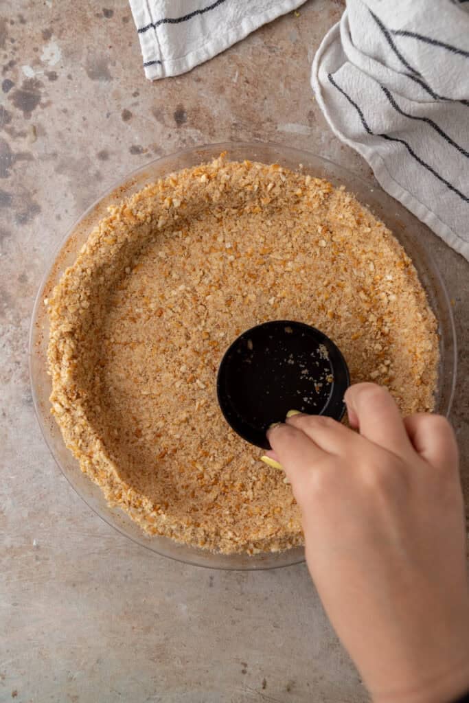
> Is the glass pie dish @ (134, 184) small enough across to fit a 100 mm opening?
No.
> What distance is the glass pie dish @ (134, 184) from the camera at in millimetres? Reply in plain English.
471 mm.
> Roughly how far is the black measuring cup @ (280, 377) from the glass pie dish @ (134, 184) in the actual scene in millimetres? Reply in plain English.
Best guess: 144 mm.
